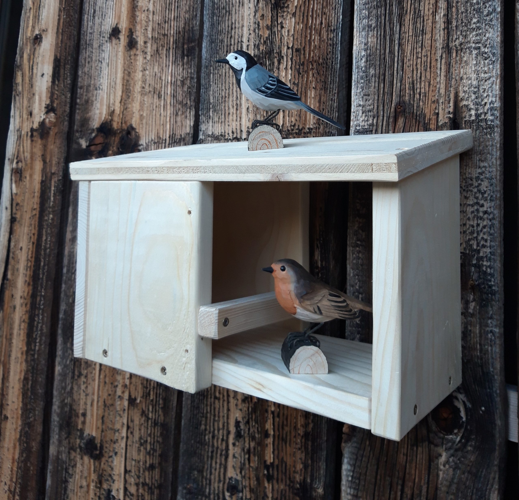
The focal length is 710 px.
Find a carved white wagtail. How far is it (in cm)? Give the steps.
Pixel: (267, 88)
Edge pixels: (217, 59), (343, 128)
Size in the image = √((343 - 217)² + (128 - 59)²) = 144 px
Actual size ≈ 14.7 cm
Distance from the camera = focal length · actual size / size in the image = 710 · 14.7 / 144 = 72.5 cm
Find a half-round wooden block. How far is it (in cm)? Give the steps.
Pixel: (303, 354)
Edge pixels: (285, 339), (327, 373)
Size in the image = √((327 - 285)² + (373 - 339)²) = 54 px
Actual size ≈ 5.1 cm
Distance from the camera = focal length · actual size / size in the image = 710 · 5.1 / 54 = 67.1 cm
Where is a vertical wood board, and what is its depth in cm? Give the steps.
Pixel: (415, 296)
Edge pixels: (398, 439), (423, 171)
Size in the image = √((423 - 398)² + (439 - 171)²) = 269 px
Actual size ≈ 23.7 cm
Distance from the camera = focal length · actual size / size in the image = 710 · 23.7 / 269 = 62.6 cm
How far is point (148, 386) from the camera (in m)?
0.954
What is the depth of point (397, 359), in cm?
60.3
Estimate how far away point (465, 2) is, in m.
0.753
